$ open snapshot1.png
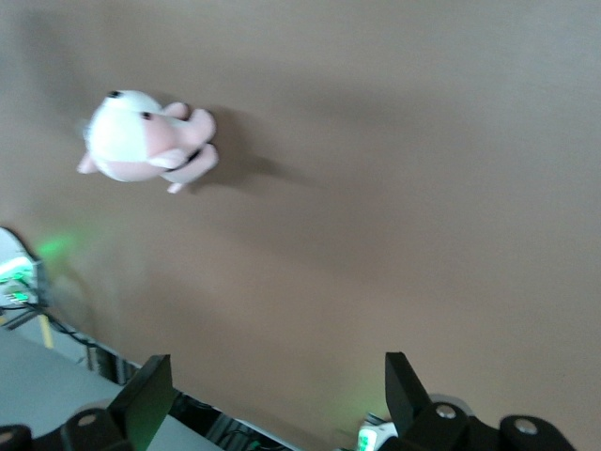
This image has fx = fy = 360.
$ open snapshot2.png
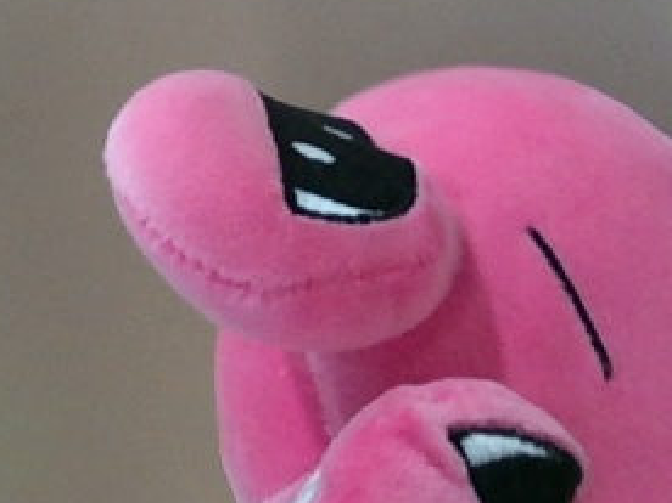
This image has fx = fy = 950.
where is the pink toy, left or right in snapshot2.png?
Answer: right
